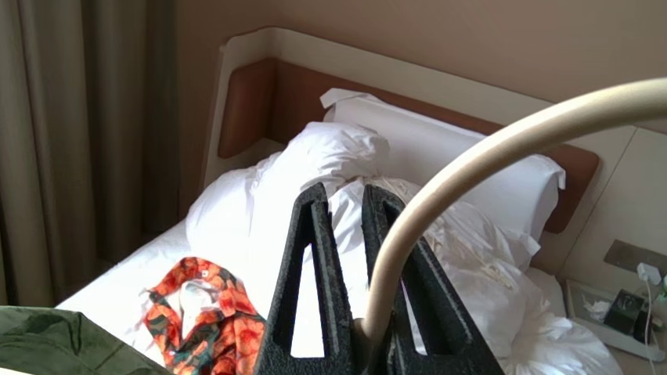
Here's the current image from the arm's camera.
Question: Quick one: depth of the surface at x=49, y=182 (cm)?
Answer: Around 176.0cm

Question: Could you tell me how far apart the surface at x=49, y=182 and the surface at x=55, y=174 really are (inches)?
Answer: Around 1.9in

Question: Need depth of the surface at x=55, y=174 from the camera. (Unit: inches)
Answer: Around 70.9in

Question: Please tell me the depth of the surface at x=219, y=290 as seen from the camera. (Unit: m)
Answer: Around 1.166m

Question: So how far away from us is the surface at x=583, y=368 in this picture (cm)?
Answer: Around 116.6cm

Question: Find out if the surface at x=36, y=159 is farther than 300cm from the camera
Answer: Nope

